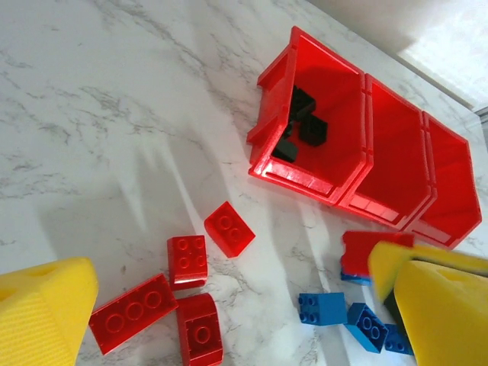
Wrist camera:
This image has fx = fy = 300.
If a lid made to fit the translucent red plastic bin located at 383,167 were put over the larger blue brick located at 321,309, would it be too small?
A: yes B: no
B
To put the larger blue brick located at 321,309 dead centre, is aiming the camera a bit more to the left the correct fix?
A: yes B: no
B
